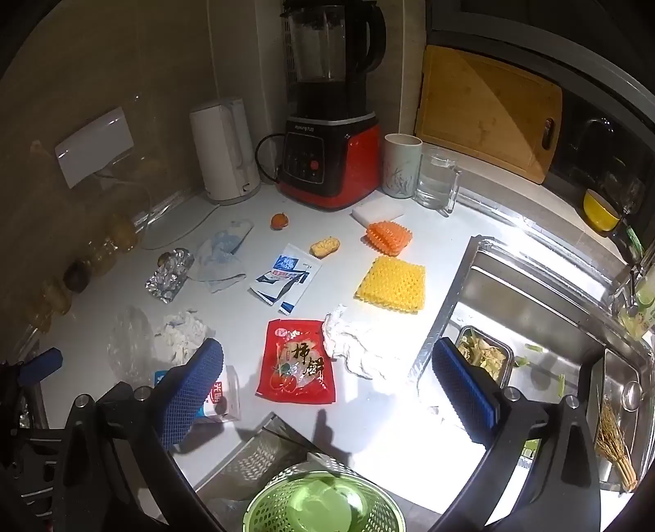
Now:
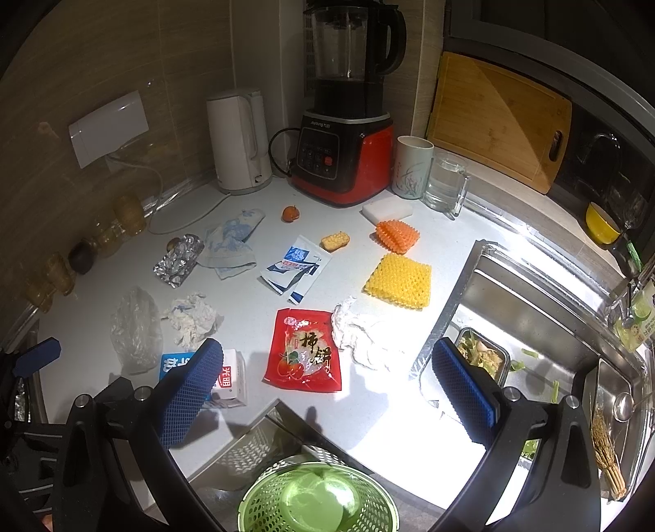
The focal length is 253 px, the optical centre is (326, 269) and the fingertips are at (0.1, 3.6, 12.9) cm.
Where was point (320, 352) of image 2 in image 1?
[312, 363]
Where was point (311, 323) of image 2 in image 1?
[302, 333]
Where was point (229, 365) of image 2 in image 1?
[221, 381]
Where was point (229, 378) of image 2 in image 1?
[220, 394]
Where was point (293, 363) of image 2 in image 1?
[285, 375]
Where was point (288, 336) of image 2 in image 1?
[280, 348]
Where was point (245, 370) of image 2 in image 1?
[237, 385]
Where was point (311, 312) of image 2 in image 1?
[302, 322]
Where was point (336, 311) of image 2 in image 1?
[327, 320]
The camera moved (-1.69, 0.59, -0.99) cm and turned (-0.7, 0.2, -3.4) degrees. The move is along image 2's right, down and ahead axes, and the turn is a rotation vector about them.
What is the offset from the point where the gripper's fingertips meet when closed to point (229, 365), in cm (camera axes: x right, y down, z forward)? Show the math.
Match in image 1: (221, 381)
Lens distortion: too large to triangulate
Depth ≈ 25.9 cm
Right of the camera ≈ -11.1 cm
Down from the camera ≈ 11.0 cm
From the fingertips = (right, down, depth) - fingertips = (-11.1, 11.0, 25.9) - (0.1, 3.6, 12.9) = (-11.2, 7.4, 13.0) cm
Between the fingers? no
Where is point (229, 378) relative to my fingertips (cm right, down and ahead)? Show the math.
Match in image 1: (220, 394)
Lens distortion: too large to triangulate
Depth ≈ 24.7 cm
Right of the camera ≈ -10.8 cm
Down from the camera ≈ 12.2 cm
From the fingertips = (right, down, depth) - fingertips = (-10.8, 12.2, 24.7) - (0.1, 3.6, 12.9) = (-10.9, 8.6, 11.8) cm
Between the fingers? no
